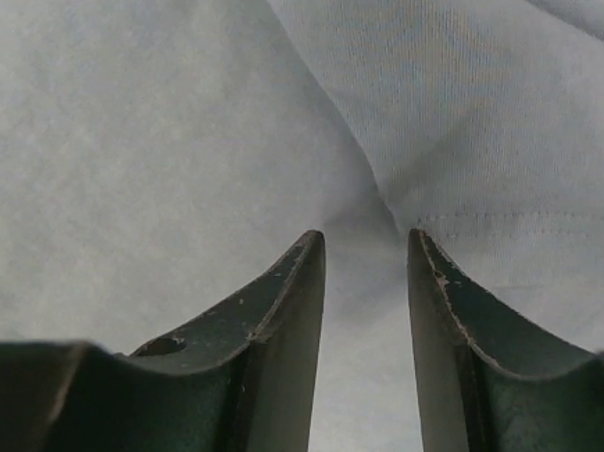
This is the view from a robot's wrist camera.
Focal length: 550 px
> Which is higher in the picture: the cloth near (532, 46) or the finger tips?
The cloth near (532, 46).
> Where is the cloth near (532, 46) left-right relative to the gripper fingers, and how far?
Right 4.3 centimeters.
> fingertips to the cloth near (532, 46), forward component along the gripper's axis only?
3.3 centimeters.
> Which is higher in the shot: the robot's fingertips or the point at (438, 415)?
The robot's fingertips.
